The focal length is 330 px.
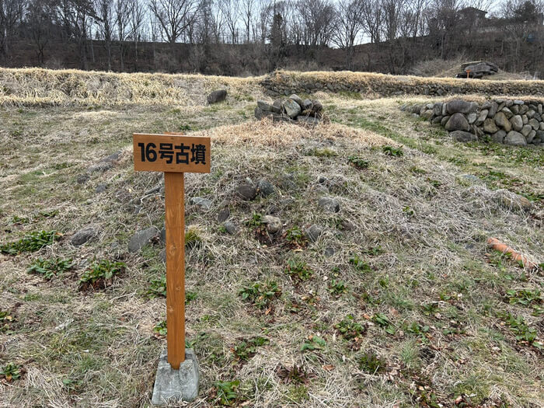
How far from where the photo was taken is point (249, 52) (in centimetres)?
3269

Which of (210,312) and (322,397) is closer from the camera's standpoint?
(322,397)

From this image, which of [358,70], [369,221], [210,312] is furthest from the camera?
[358,70]

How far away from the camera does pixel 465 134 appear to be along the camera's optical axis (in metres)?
9.01

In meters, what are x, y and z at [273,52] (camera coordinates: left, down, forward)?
(-0.11, -14.61, 31.77)

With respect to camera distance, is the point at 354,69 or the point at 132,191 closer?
the point at 132,191

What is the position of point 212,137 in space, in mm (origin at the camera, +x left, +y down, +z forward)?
(1113, -1251, 6168)

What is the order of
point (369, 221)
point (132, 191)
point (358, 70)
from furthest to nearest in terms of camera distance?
point (358, 70), point (132, 191), point (369, 221)

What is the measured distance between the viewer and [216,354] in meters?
2.54

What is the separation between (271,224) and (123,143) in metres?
6.22

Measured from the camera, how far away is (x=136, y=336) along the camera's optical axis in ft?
8.89

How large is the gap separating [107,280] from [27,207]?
2.98 m

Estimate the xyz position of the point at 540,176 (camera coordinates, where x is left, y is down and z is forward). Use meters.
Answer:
(-5.24, -0.55, 6.43)

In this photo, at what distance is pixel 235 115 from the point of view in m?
11.0

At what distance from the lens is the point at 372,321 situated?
2.90 meters

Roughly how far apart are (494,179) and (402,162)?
179 cm

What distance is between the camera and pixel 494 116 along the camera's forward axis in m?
9.17

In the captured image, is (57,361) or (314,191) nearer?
(57,361)

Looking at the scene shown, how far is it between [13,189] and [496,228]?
7956 mm

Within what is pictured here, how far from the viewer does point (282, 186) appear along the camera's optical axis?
15.5 feet

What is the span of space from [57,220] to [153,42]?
36.9m

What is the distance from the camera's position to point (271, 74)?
1594 cm

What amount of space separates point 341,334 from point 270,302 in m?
0.73
